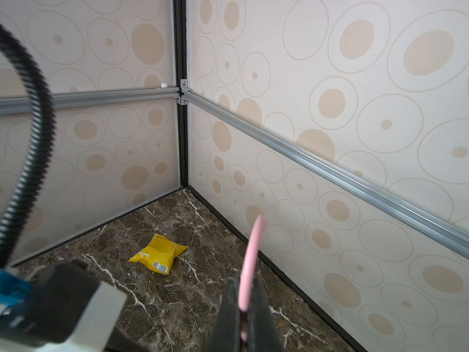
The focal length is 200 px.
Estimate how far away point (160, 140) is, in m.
0.819
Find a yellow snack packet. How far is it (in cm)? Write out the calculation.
Position in the image: (157, 255)
Opposite edges: (151, 269), (165, 237)
Size in pixels = sqrt((165 - 151)^2 + (269 - 237)^2) = 35 px
True size ≈ 10.9 cm
Depth = focal length * true size / size in pixels = 200 * 10.9 / 35 = 62.3 cm
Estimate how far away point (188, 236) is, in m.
0.748
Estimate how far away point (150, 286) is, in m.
0.597
